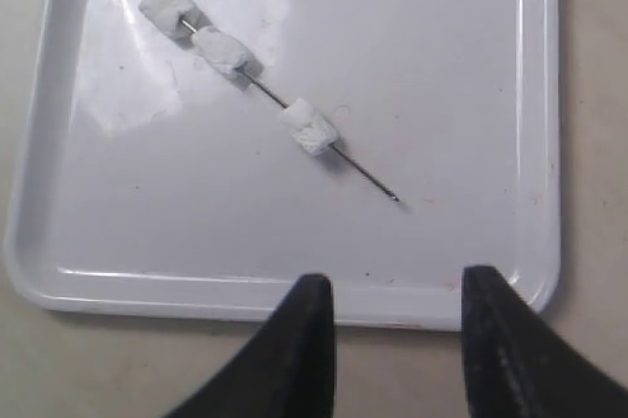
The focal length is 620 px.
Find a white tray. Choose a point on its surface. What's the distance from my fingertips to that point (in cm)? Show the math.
Where the fingertips would meet: pixel (399, 325), depth ≈ 12.0 cm
White tray: pixel (168, 200), depth ≈ 30.9 cm
Ahead = object depth − fingertip depth = 30.9 − 12.0 = 18.9 cm
Right of the fingertips ≈ -11.1 cm
Down from the fingertips ≈ -0.9 cm
Total distance = √(ahead² + right² + down²) = √(18.9² + (-11.1)² + (-0.9)²) = 21.9 cm
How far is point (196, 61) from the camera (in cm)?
32.1
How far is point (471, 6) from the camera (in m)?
0.31
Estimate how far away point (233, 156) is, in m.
0.31
